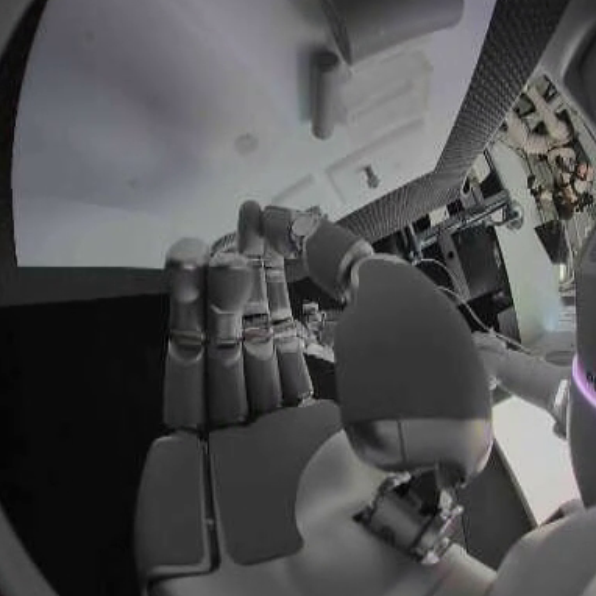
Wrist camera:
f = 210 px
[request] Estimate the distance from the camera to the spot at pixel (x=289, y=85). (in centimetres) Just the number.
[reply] 10.0
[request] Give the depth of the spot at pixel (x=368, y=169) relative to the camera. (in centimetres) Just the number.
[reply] 20.6
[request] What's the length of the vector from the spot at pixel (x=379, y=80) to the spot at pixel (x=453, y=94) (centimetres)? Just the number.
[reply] 10.0
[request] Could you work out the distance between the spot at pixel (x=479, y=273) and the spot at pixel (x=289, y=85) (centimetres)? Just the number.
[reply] 123.9
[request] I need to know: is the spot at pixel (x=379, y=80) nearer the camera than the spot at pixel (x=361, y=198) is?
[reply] yep
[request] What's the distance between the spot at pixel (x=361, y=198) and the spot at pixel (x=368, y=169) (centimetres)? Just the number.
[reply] 9.6
